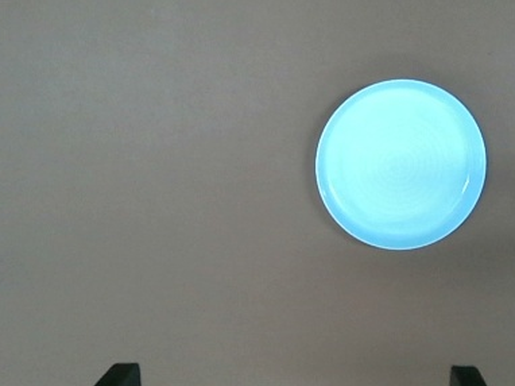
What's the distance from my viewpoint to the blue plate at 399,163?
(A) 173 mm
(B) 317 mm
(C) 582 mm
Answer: (C) 582 mm
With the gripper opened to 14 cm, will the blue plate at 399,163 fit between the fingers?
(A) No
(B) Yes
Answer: (A) No
